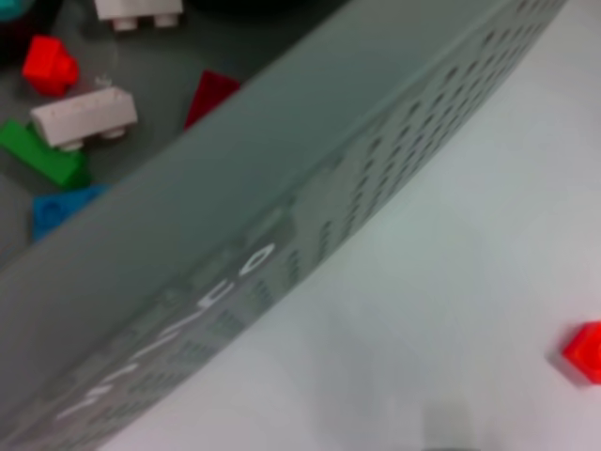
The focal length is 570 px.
Which sits closer to the camera, the red block at column 583, row 351 or pixel column 237, row 78, in this frame?
(A) the red block at column 583, row 351
(B) pixel column 237, row 78

A

which one closer to camera, pixel column 480, row 186 or pixel column 205, row 356?
(A) pixel column 205, row 356
(B) pixel column 480, row 186

A

does pixel column 95, row 47 exceed 10 centimeters in distance from the camera
(A) No
(B) Yes

B

Taking 9.5 centimeters as the threshold, is pixel column 346, row 339 beyond it from the camera?
(A) No
(B) Yes

B

What depth does the camera see pixel column 337, row 401 at?
(A) 28.5 centimeters
(B) 19.7 centimeters

B

Tell me the distance from the viewpoint to pixel column 78, row 325.
(A) 3.3 centimeters
(B) 2.3 centimeters
(C) 1.6 centimeters
(D) 4.8 centimeters

D

